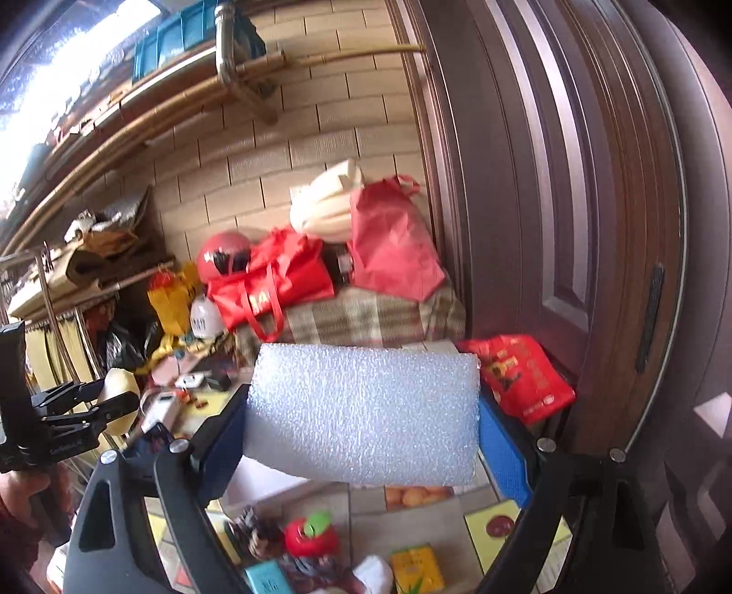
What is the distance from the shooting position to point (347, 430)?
0.098m

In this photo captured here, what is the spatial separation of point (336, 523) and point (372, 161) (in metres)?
1.142

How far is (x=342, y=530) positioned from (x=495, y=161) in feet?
3.034

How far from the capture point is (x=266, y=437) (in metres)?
0.098

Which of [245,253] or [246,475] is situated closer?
[246,475]

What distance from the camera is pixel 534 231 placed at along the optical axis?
2.192 feet

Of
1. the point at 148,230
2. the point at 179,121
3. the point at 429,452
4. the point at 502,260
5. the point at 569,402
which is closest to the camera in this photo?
the point at 429,452

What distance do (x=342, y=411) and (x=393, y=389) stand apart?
0.069 ft

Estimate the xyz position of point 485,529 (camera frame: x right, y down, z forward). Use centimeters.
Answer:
(16.4, 29.7, 26.5)

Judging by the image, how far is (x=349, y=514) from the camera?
33.7 centimetres

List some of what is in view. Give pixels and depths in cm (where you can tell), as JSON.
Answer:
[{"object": "yellow tissue pack", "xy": [417, 571]}, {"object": "red plush apple", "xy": [311, 537], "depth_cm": 26.5}, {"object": "white foam block", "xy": [364, 414], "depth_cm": 10.1}]

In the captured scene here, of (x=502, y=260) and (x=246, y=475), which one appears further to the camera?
(x=502, y=260)

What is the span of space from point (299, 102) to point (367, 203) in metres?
0.643

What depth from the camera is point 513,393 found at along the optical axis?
0.653 meters

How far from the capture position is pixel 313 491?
14.88 inches

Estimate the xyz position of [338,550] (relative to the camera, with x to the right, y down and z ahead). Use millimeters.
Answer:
(-34, 328, 278)

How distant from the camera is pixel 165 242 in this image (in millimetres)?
1084

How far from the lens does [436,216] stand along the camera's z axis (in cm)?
91.8
